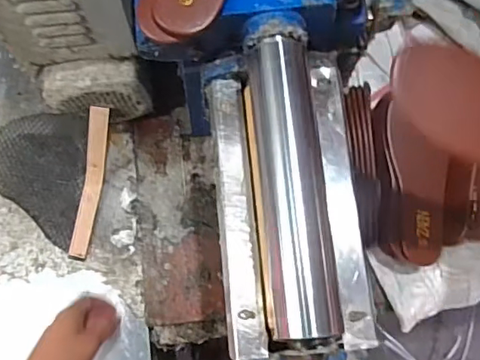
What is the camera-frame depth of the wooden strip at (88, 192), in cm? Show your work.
Opposite edges: (102, 107), (79, 260)
True size across the view: about 21.5 cm
Size in pixels = sqrt((102 - 79)^2 + (260 - 107)^2) = 155 px
Focal length: about 520 px
Depth = focal length * true size / size in pixels = 520 * 21.5 / 155 = 72.1 cm
